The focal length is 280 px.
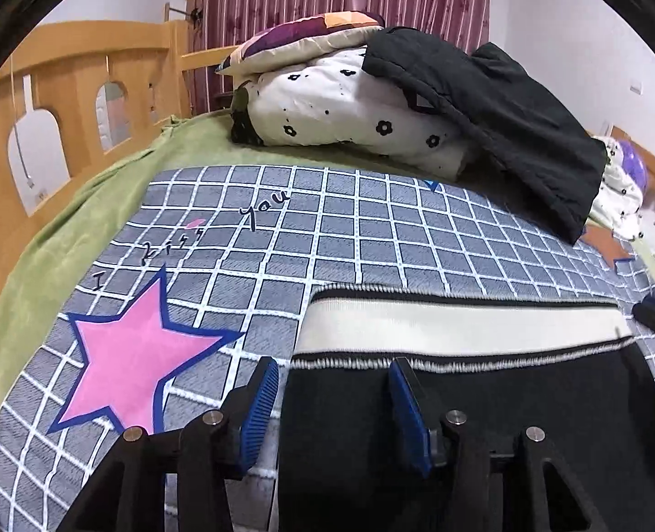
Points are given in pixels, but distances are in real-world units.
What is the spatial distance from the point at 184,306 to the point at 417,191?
312 mm

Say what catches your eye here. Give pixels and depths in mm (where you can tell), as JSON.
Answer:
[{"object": "rail", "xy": [78, 90]}, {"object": "bedspread", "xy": [337, 230], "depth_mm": 299}, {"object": "ribbed cream waistband", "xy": [464, 326], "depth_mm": 138}]

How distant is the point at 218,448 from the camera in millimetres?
60

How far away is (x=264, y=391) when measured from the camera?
92mm

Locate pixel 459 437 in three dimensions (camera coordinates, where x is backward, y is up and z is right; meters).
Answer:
(-0.060, -0.046, 0.036)

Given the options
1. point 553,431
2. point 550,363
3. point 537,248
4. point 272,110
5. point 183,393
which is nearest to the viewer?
point 553,431

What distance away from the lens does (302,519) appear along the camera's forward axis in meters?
0.08

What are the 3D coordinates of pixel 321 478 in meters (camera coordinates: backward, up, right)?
(-0.095, -0.091, -0.003)

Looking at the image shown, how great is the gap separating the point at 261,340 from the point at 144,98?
2.493 feet

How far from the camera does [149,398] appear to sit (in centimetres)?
14.5

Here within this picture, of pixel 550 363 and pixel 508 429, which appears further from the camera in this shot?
pixel 550 363

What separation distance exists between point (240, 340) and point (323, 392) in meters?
0.09

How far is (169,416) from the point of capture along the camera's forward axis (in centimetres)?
13.8

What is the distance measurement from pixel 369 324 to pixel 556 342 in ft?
0.43

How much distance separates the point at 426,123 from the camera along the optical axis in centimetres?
40.4

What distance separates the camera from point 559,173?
0.32 m

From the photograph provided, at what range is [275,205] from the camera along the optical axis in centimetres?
33.0
